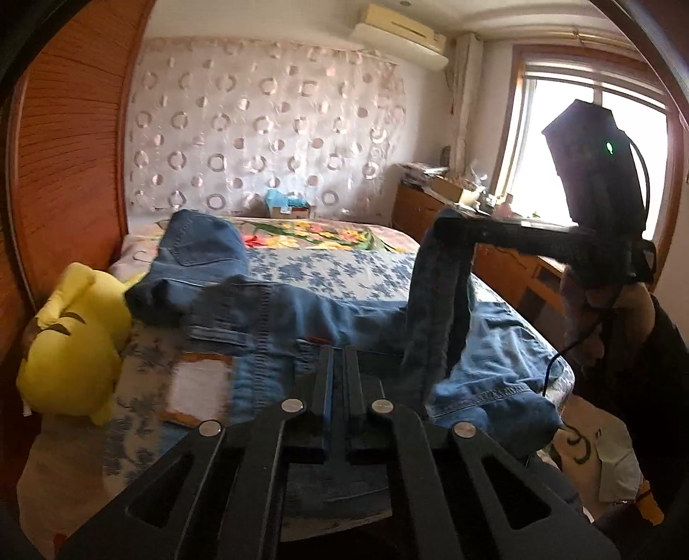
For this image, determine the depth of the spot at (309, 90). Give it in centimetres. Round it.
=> 160cm.
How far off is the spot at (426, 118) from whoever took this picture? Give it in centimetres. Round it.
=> 196cm.
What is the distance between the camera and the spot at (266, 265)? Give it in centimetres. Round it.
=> 46cm.
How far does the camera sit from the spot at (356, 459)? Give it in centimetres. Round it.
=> 6cm.
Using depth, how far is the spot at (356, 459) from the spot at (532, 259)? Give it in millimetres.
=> 1570mm.
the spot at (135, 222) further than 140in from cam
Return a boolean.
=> False
